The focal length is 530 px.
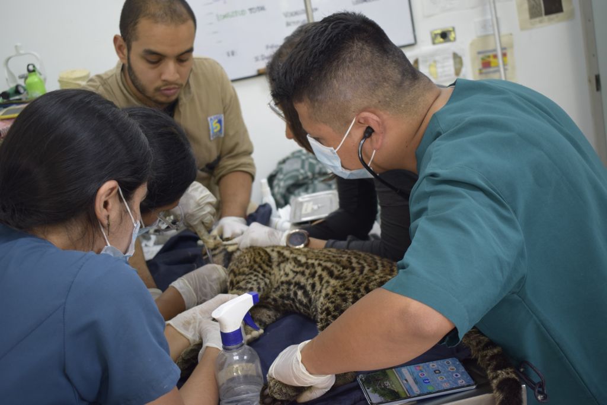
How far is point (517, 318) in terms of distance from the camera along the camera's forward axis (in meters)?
1.19

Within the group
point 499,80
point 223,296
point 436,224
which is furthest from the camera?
point 223,296

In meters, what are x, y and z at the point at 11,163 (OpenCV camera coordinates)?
(-0.61, -0.08, 1.12)

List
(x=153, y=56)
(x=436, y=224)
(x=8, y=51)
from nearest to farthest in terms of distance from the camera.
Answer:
(x=436, y=224)
(x=153, y=56)
(x=8, y=51)

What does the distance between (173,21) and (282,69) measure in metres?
1.09

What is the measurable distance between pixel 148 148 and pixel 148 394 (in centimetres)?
58

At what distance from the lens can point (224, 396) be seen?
4.75 ft

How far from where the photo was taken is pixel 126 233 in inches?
54.2

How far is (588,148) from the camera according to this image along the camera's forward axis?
4.69 feet

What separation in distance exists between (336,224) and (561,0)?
10.5ft

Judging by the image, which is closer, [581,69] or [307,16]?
[307,16]

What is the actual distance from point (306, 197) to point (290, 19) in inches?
73.7

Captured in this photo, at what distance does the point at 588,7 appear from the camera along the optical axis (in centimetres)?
416

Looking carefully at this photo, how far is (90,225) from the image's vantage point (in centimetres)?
123

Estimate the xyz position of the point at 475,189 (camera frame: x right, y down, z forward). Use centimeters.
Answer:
(34, -3, 106)

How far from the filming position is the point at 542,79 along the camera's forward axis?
14.8ft

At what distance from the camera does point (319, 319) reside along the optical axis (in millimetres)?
1783

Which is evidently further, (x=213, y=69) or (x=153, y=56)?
(x=213, y=69)

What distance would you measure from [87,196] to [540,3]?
14.3ft

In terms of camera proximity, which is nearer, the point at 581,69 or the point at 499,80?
the point at 499,80

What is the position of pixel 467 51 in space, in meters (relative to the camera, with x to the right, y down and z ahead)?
(1.37, -1.26, 4.46)

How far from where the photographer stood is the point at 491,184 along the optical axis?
107 cm

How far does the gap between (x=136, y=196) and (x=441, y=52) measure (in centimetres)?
373
